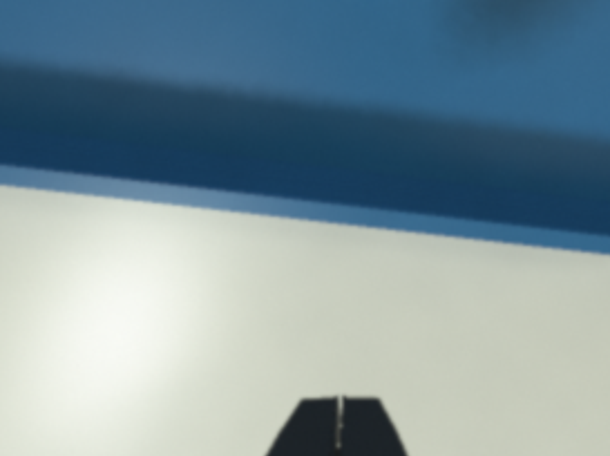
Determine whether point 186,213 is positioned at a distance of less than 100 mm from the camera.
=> No
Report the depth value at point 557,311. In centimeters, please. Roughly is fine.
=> Roughly 20 cm
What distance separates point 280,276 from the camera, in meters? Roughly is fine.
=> Roughly 0.20 m
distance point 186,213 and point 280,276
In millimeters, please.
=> Roughly 31 mm
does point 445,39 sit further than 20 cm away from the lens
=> No
